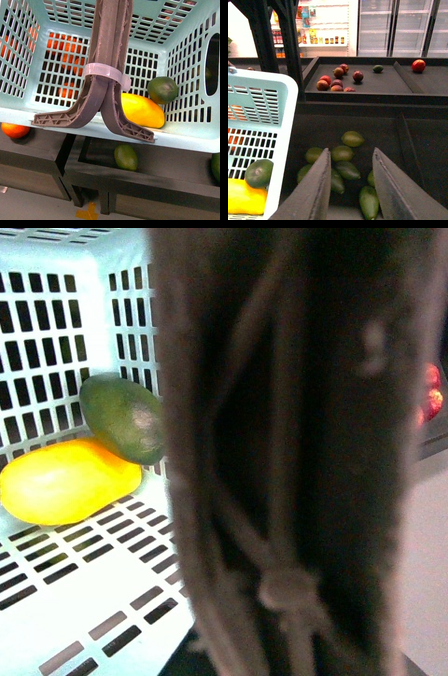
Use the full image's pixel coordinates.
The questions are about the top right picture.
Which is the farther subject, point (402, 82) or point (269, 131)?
point (402, 82)

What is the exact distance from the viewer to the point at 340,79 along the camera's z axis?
133.0 centimetres

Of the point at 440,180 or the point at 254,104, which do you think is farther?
the point at 440,180

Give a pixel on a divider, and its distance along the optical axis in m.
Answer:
(406, 142), 0.723 m

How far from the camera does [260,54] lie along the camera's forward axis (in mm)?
812

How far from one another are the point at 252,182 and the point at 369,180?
1.183ft

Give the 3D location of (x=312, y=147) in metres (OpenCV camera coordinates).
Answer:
(-0.094, 0.140, 0.670)

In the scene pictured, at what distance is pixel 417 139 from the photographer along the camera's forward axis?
777mm

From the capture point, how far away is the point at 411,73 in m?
1.394

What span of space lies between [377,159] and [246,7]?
2.714 ft

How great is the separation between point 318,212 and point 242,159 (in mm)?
452

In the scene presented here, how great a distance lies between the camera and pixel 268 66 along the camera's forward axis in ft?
2.757

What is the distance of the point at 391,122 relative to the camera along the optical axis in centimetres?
87.9

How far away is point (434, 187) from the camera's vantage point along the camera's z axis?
1.902ft

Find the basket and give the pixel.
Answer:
(284, 105)

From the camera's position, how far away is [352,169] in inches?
23.27

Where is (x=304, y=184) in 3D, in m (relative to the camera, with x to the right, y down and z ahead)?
(-0.013, 0.029, 0.070)

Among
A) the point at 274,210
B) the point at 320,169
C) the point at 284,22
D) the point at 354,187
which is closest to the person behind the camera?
the point at 320,169

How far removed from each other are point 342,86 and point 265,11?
1.931ft
